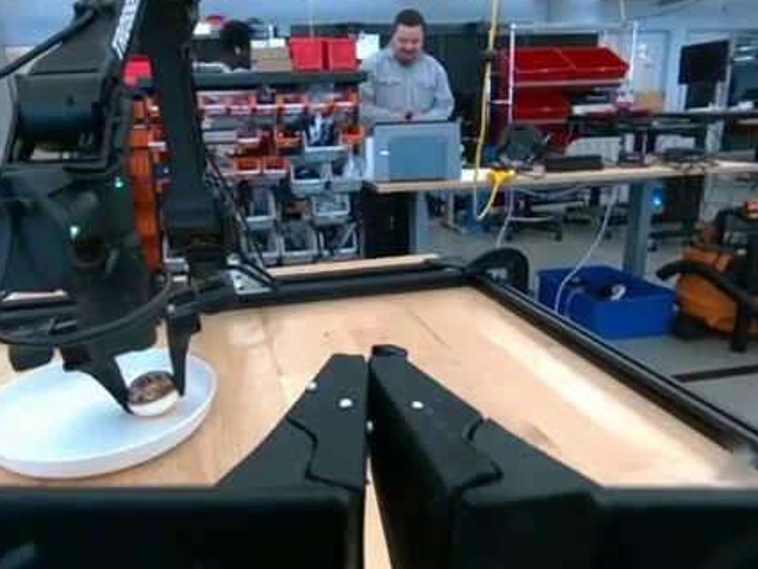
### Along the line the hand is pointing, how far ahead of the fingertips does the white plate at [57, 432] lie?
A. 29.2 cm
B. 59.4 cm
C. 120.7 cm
A

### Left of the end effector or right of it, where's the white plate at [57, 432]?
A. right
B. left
B

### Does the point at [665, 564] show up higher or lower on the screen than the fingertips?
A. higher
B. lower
B

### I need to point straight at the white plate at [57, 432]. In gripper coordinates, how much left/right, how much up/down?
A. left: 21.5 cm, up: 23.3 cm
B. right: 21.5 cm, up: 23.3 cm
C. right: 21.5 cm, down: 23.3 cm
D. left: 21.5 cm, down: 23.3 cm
D

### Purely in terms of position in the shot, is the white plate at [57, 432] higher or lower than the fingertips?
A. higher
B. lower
B

